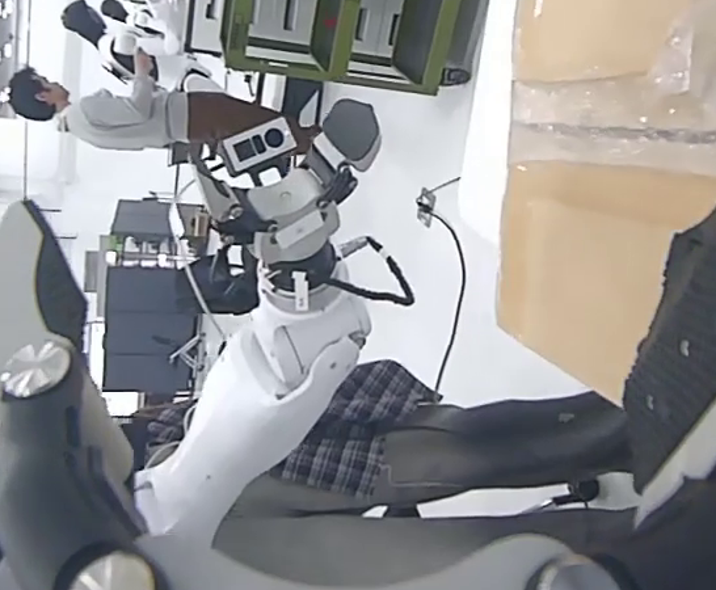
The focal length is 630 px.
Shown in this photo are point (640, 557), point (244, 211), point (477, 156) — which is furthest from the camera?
point (477, 156)

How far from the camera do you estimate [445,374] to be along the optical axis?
2087 millimetres

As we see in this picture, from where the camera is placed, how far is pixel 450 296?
2069mm

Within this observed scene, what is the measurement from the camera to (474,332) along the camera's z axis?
1921mm

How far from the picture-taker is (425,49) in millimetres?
1777

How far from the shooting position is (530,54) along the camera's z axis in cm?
31.5

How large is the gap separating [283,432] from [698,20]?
491 millimetres

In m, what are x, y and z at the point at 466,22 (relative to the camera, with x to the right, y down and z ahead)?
(0.318, -0.824, 1.810)

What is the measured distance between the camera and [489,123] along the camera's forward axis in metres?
0.671

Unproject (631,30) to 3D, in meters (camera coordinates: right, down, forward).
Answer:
(0.114, -0.109, 0.244)

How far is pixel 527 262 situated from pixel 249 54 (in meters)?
1.737

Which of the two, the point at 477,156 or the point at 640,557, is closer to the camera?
the point at 640,557

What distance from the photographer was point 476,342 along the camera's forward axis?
74.99 inches

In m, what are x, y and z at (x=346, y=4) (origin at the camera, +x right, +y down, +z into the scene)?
(-0.047, -0.811, 1.665)

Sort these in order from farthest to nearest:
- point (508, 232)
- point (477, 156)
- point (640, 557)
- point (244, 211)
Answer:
1. point (477, 156)
2. point (244, 211)
3. point (508, 232)
4. point (640, 557)

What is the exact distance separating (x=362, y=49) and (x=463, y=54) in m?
0.343

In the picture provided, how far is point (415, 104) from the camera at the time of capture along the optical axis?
233.4 cm

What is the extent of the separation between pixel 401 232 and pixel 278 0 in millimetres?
1001

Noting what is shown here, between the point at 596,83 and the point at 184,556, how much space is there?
26.3cm

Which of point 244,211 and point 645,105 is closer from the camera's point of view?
point 645,105

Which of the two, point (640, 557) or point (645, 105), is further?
point (645, 105)

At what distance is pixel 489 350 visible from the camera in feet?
6.018

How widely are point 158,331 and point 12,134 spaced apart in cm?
275.5
